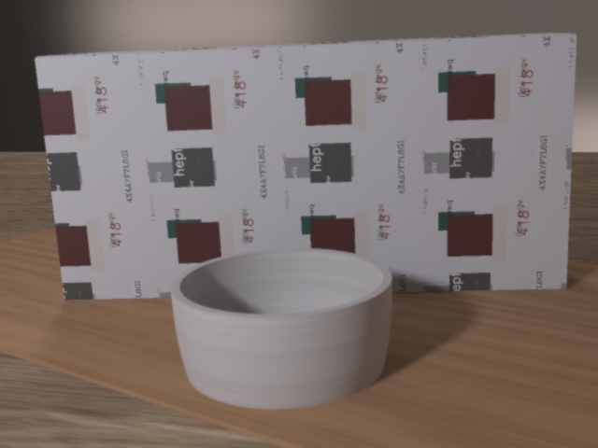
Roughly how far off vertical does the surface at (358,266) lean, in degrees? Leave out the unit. 1
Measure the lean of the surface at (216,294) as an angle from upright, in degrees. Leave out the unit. 4
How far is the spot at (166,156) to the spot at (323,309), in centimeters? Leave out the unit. 14.7
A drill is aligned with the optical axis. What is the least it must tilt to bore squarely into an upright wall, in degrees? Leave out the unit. 14
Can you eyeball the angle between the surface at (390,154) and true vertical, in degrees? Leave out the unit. 0
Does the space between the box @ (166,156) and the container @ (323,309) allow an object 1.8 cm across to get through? Yes
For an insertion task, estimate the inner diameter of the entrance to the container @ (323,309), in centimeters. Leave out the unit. 8.0
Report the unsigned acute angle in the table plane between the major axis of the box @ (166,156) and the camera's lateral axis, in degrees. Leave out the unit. 3
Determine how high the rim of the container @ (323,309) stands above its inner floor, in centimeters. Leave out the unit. 3.0
